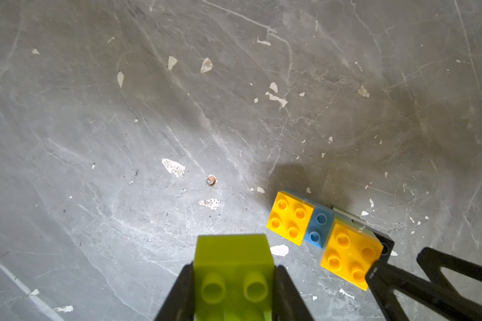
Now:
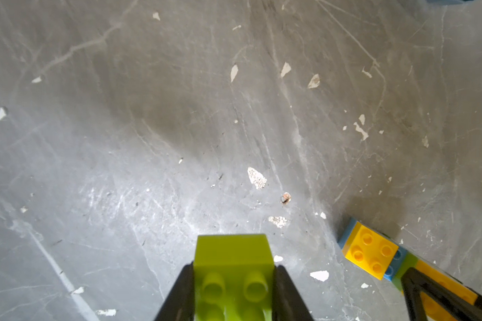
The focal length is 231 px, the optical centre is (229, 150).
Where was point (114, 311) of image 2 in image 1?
[71, 307]
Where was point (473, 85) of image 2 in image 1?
[408, 19]
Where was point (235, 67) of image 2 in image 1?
[120, 73]
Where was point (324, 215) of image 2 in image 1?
[261, 189]
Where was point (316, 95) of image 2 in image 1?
[213, 77]
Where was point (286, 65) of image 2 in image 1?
[171, 58]
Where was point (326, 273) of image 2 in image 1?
[284, 247]
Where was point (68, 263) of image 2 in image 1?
[20, 270]
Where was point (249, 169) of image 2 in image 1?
[163, 160]
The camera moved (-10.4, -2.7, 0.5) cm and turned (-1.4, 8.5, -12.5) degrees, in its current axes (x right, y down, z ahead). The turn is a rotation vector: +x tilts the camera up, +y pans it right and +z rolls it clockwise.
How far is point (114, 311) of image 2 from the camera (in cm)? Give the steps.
Match in image 1: (71, 307)
Lens distortion: small, but non-square pixels can throw off triangulation
Depth: about 17.8 cm
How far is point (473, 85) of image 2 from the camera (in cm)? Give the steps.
Match in image 1: (408, 19)
Lens distortion: small, but non-square pixels can throw off triangulation
Depth: about 26.4 cm
